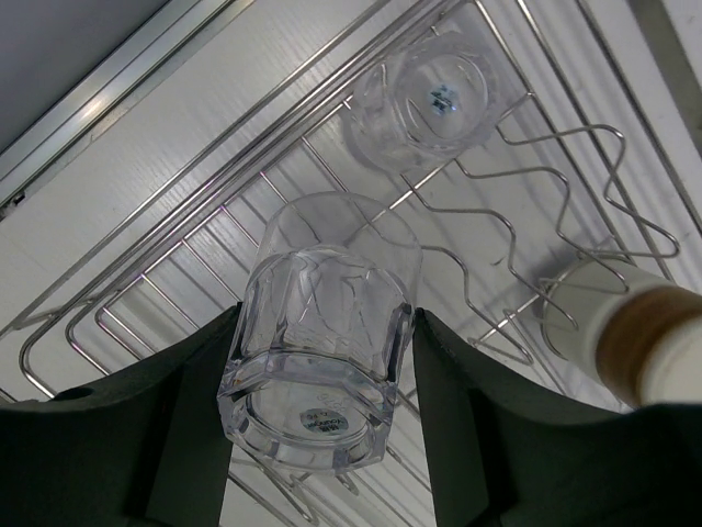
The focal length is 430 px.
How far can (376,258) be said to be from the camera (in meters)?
0.13

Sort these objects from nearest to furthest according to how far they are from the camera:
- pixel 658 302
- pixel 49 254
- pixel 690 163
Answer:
pixel 658 302 → pixel 49 254 → pixel 690 163

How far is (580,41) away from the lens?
26.2 centimetres

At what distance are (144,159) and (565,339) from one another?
272 millimetres

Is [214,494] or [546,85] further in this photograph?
[546,85]

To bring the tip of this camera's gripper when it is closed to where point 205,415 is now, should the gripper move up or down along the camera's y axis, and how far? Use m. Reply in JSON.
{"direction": "down", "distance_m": 0.017}

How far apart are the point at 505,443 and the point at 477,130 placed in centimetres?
14.1

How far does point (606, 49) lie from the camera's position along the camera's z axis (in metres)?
0.27

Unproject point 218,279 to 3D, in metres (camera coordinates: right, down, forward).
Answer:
(-0.083, 0.008, 0.273)

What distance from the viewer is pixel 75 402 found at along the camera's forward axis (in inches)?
2.70

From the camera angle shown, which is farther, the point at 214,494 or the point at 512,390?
the point at 214,494

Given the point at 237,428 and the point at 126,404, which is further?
the point at 237,428

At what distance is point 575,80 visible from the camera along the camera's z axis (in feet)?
0.88

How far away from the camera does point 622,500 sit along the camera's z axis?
41mm

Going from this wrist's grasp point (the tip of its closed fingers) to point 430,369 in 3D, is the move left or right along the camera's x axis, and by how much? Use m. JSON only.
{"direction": "right", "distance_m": 0.028}

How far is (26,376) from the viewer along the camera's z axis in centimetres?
27.5

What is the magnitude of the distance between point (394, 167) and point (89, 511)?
0.785 feet

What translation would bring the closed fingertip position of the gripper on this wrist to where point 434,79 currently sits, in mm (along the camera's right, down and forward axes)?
(40, -92, 20)

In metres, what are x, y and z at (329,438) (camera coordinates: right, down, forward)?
(-0.005, 0.047, 0.116)

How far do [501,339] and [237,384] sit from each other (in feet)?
0.82

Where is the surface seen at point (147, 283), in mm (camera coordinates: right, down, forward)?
(-127, 11, 269)

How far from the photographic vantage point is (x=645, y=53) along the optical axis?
0.882 ft

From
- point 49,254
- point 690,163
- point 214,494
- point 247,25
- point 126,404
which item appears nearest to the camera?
point 126,404

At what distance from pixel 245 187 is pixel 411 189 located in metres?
0.10

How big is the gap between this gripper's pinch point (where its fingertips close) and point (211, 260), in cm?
14.8

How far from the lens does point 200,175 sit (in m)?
0.26

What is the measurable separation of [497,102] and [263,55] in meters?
0.14
